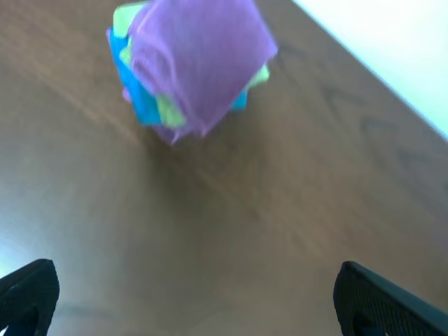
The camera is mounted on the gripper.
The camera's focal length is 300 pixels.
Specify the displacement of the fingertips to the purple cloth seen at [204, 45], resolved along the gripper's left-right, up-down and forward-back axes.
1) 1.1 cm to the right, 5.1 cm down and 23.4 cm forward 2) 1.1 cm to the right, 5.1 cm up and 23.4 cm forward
2

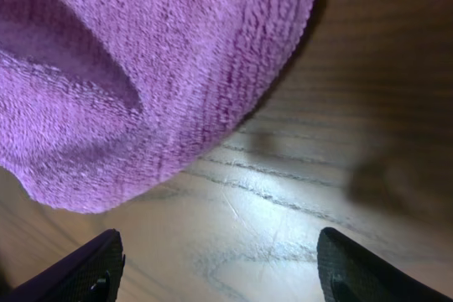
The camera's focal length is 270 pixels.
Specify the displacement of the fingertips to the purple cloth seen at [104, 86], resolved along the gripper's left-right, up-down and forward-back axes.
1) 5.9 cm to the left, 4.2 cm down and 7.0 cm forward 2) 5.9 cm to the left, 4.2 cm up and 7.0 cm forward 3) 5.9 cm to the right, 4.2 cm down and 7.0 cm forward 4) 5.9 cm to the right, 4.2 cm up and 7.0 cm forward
2

